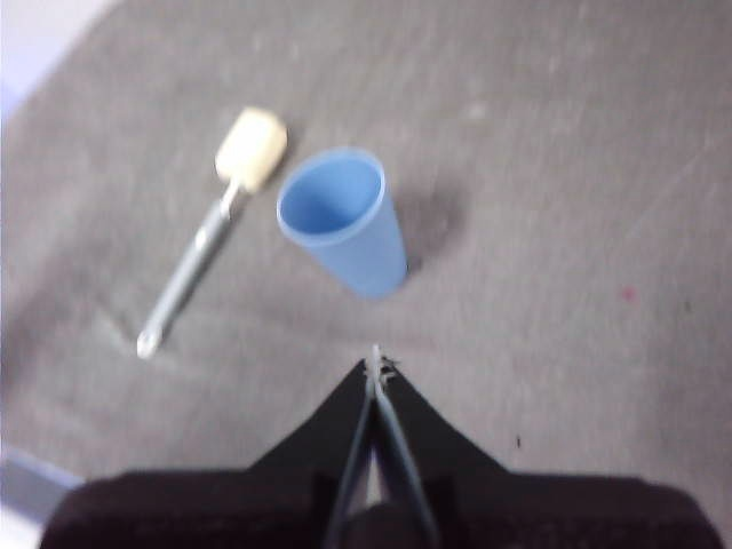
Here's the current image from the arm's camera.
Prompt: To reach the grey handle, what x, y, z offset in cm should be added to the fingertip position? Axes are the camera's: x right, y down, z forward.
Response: (-16.3, -7.4, 39.1)

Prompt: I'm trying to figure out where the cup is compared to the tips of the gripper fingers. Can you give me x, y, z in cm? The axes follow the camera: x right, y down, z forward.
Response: (-3.3, -8.1, 28.7)

